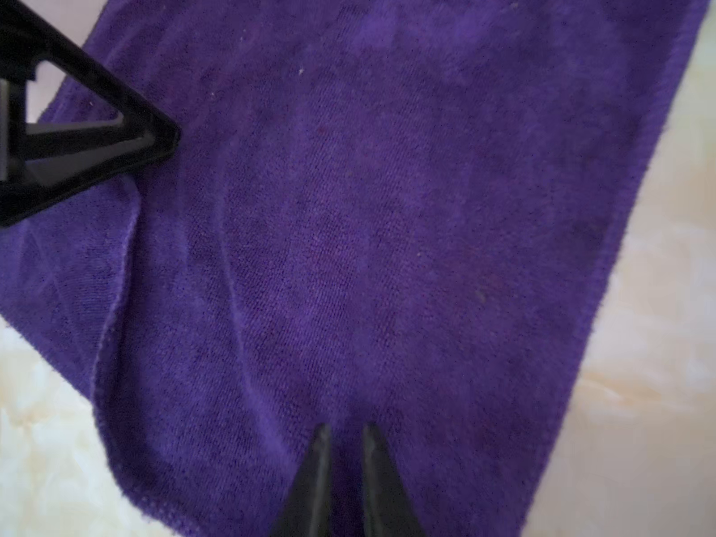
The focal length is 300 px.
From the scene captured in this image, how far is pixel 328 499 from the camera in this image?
81 mm

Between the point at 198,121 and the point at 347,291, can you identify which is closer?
the point at 347,291

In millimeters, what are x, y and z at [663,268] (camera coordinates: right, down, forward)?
(101, 0, 104)

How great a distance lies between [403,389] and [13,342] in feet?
0.659

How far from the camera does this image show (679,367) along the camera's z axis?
0.323 ft

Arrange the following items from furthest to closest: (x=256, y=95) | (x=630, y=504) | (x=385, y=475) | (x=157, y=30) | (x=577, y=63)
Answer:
(x=157, y=30)
(x=256, y=95)
(x=577, y=63)
(x=630, y=504)
(x=385, y=475)

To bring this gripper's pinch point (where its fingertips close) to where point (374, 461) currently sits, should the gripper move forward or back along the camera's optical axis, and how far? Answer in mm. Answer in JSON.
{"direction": "back", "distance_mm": 18}

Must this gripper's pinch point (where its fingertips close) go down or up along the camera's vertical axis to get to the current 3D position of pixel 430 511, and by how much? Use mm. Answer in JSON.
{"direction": "down", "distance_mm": 22}

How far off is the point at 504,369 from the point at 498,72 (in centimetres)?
10.5

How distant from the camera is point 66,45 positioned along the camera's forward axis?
90 millimetres

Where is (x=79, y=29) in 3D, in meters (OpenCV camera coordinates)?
(-0.180, -0.145, 0.186)

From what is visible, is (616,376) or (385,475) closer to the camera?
(385,475)

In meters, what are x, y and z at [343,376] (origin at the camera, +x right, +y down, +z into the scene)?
(-0.005, 0.037, 0.109)

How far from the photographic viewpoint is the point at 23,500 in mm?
131

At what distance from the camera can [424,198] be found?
4.60 inches

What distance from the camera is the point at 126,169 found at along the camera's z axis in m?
0.126

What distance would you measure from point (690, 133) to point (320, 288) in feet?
0.461

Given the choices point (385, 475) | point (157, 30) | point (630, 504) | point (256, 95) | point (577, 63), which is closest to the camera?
point (385, 475)

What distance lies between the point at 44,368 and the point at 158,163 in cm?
11.1

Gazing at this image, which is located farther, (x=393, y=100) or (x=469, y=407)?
(x=393, y=100)

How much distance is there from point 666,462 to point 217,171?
0.625 feet

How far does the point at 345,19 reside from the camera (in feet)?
0.459

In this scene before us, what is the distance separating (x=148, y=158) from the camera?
5.25 inches

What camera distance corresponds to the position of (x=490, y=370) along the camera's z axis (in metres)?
0.103

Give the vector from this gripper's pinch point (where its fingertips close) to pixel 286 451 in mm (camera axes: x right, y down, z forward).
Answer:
(-20, 11, 12)

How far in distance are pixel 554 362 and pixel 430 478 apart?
54 millimetres

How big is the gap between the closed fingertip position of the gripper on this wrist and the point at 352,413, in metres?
0.013
